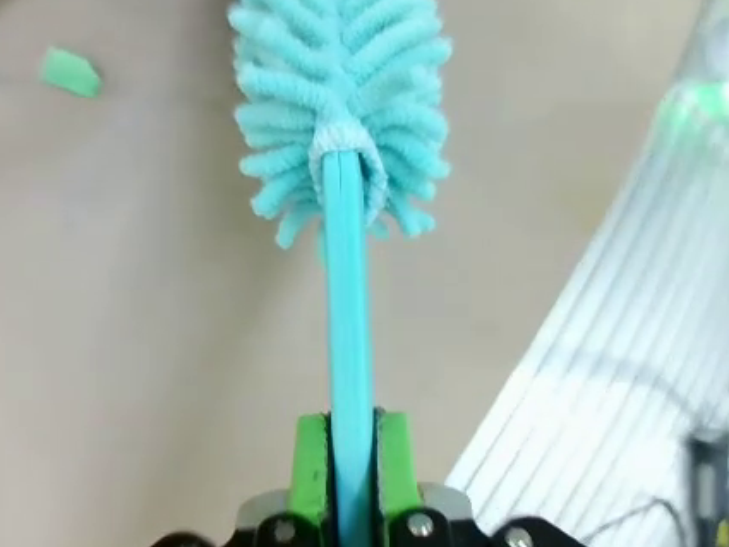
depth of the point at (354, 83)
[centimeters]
15.8cm
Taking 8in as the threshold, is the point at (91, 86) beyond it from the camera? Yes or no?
yes
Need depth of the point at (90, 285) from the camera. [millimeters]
328mm
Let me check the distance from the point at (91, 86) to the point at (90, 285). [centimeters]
11.7cm
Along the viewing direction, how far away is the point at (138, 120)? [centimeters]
34.0cm
